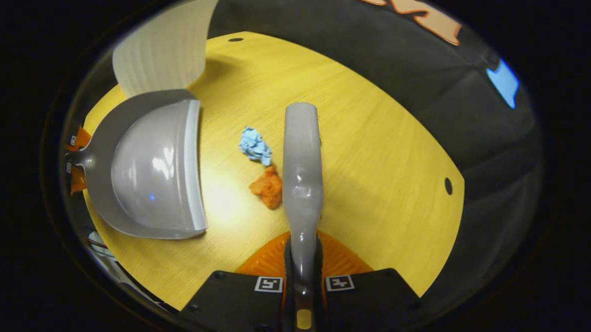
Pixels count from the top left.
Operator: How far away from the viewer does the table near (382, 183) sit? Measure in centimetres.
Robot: Approximately 18.5 cm.
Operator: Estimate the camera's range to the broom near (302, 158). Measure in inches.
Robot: 4.9 in from the camera.
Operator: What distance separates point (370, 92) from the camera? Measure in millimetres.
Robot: That's 275 mm.
